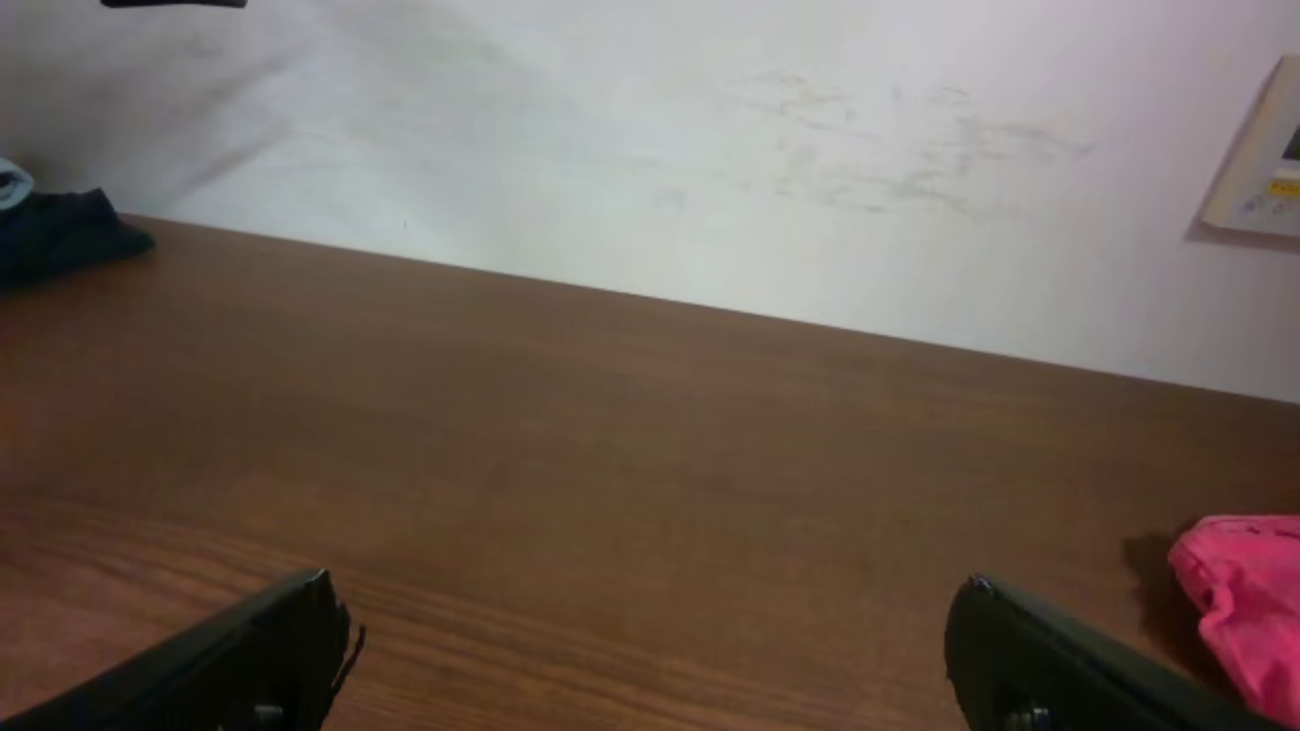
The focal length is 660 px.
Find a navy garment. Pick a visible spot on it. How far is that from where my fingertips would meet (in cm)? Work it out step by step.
Where the fingertips would meet: pixel (642, 605), depth ≈ 9.5 cm
Navy garment: pixel (66, 234), depth ≈ 56.2 cm
Ahead = object depth - fingertip depth = 56.2 - 9.5 = 46.7 cm
Right of the fingertips ≈ -49.8 cm
Down from the fingertips ≈ -14.6 cm
Total distance = sqrt(ahead^2 + right^2 + down^2) = sqrt(46.7^2 + (-49.8)^2 + (-14.6)^2) = 69.8 cm
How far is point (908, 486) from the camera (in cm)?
41.3
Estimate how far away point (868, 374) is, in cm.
54.0
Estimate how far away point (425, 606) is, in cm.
29.9
